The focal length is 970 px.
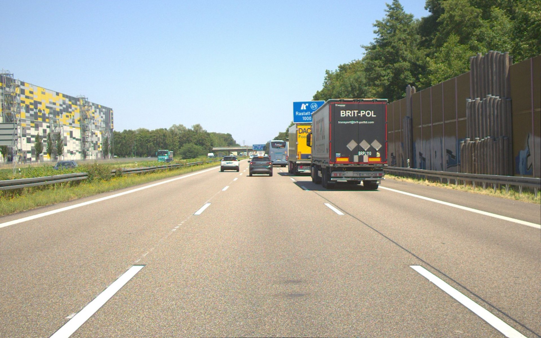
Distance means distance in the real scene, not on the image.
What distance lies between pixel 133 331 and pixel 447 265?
6.27m

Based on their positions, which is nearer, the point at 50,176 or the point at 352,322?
the point at 352,322

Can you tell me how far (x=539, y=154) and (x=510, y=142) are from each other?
11.0 ft

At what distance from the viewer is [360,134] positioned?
40.8 m

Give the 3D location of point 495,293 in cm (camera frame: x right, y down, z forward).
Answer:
(253, 142, 1078)

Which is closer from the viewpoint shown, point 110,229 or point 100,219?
point 110,229

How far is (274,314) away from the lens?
9.33m

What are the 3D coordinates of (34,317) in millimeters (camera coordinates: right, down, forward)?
(-2239, 1442, 9224)

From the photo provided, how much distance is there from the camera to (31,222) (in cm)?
2236

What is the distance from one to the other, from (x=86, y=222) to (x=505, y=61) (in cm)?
3233

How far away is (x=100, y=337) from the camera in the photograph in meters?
8.06

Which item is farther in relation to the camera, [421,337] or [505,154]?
[505,154]

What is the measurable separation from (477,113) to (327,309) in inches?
1662

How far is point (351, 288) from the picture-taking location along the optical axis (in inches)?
443

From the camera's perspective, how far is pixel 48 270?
12879mm

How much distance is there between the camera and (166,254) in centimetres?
1506

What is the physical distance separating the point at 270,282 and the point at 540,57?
35.1m

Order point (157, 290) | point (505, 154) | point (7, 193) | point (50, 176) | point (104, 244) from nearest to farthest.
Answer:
point (157, 290), point (104, 244), point (7, 193), point (50, 176), point (505, 154)

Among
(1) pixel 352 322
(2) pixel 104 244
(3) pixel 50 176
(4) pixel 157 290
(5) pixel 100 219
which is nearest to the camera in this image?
(1) pixel 352 322

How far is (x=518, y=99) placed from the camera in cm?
4844

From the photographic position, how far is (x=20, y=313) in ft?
31.0

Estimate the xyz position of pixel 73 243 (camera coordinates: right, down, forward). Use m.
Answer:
(-3.40, 1.35, 16.83)

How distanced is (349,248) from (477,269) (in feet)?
11.1
